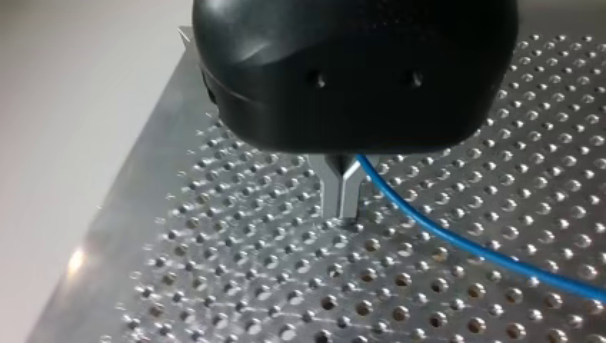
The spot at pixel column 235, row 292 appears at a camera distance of 261 millimeters.
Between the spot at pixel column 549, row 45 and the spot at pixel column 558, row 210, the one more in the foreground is the spot at pixel column 558, row 210.
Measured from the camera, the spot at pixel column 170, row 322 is 254 millimeters away.
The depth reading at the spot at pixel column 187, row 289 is 265 millimeters.
